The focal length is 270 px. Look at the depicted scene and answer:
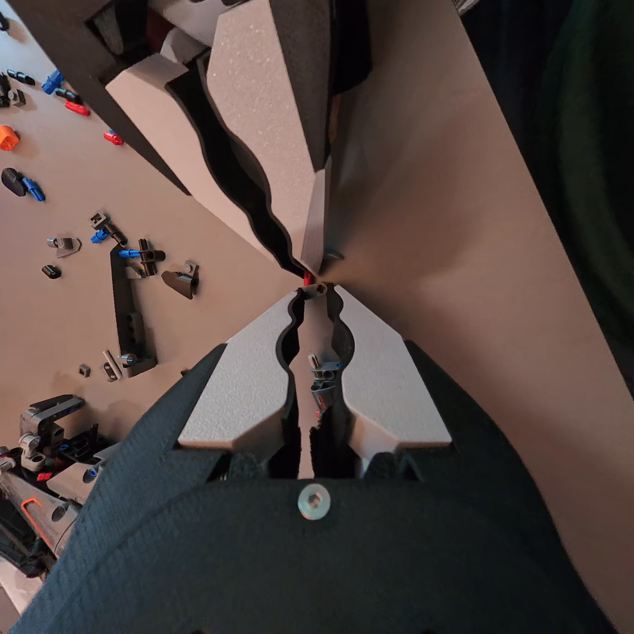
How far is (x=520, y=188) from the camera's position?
12.3 centimetres

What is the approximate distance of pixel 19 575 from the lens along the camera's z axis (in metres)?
0.283

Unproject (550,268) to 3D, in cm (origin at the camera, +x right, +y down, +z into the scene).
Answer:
(11.1, -2.3, 12.6)

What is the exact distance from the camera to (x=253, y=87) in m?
0.074

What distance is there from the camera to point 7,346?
231mm

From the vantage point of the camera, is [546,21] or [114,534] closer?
[114,534]

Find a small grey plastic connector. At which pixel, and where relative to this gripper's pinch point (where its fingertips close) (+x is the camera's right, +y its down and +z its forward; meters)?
(315, 289), offset (-0.001, 0.000, -0.002)

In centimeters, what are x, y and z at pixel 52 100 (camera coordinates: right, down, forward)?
(-17.3, -14.2, 17.4)

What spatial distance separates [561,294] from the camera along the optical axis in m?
0.127

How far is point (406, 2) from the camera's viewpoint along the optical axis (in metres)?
0.120

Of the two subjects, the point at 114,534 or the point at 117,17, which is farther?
the point at 117,17

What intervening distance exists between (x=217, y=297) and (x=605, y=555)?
26.3cm

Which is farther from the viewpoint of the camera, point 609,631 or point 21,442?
point 21,442

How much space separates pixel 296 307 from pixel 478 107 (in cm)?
12.3

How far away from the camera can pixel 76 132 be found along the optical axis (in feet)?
0.572

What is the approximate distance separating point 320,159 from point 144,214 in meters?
0.145

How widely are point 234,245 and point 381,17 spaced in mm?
131

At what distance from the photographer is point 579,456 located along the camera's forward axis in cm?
13.8
